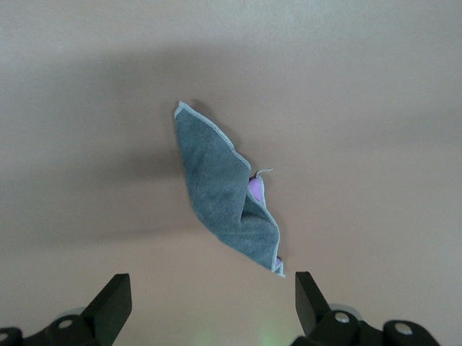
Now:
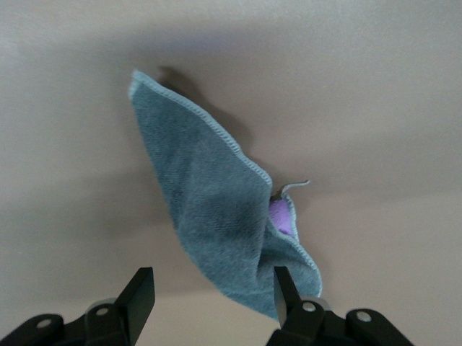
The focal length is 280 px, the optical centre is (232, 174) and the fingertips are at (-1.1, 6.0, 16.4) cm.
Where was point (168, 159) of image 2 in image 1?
[192, 151]
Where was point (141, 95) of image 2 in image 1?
[182, 114]
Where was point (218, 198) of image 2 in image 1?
[220, 175]
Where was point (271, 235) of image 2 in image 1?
[249, 200]
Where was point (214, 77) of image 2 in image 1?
[222, 106]
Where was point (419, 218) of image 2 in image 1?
[340, 193]
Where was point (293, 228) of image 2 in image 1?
[262, 197]
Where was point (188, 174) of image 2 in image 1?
[202, 160]
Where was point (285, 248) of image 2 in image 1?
[257, 210]
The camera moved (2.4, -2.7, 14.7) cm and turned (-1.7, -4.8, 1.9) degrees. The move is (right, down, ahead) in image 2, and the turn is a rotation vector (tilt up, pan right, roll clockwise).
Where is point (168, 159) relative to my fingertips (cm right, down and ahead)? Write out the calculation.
In image 1: (192, 151)
Lens distortion: small
Corrected for the turn = (192, 151) rotated by (1.7, 4.8, -1.9) degrees = (215, 144)
Parallax in x = 215 - 168 = 47 px
Pixels from centre = 215 - 232 = -17 px
Depth = (focal length · move right - pixels from centre · move ahead) / parallax = (280 · 2.4 - (-17) · 14.7) / 47 = (672 - (-249.9)) / 47 = 921.9 / 47 = 19.6 cm
Right of the camera = (x - centre x) · depth / focal length = (168 - 232) · 19.6 / 280 = -4.5 cm
Down from the camera = (y - centre y) · depth / focal length = (159 - 174) · 19.6 / 280 = -1.1 cm
Offset = (right, down, depth) - fingertips = (-4.5, -1.1, 19.6) - (-1.1, 6.0, 16.4) = (-3.4, -7.1, 3.2) cm
If I closed now, would that point be between the fingertips? no
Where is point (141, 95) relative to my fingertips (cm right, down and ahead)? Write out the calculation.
In image 1: (182, 114)
Lens distortion: small
Corrected for the turn = (182, 114) rotated by (1.7, 4.8, -1.9) degrees = (204, 107)
Parallax in x = 204 - 141 = 63 px
Pixels from centre = 204 - 232 = -28 px
Depth = (focal length · move right - pixels from centre · move ahead) / parallax = (280 · 2.4 - (-28) · 14.7) / 63 = (672 - (-411.6)) / 63 = 1083.6 / 63 = 17.2 cm
Right of the camera = (x - centre x) · depth / focal length = (141 - 232) · 17.2 / 280 = -5.6 cm
Down from the camera = (y - centre y) · depth / focal length = (95 - 174) · 17.2 / 280 = -4.9 cm
Offset = (right, down, depth) - fingertips = (-5.6, -4.9, 17.2) - (-1.1, 6.0, 16.4) = (-4.5, -10.9, 0.8) cm
If I closed now, would that point be between the fingertips? no
